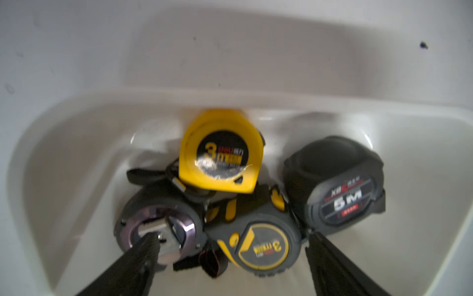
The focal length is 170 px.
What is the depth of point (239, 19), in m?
0.12
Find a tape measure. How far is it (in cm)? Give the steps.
Pixel: (220, 156)
Edge pixels: (180, 146), (262, 153)
Apparent size = sqrt((262 - 180)**2 + (153 - 146)**2) = 82 px
Physical size ~ 5.3 cm
Depth = focal length * physical size / apparent size = 170 * 5.3 / 82 = 11.0 cm
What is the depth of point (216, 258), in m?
0.14
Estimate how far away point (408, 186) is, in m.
0.14
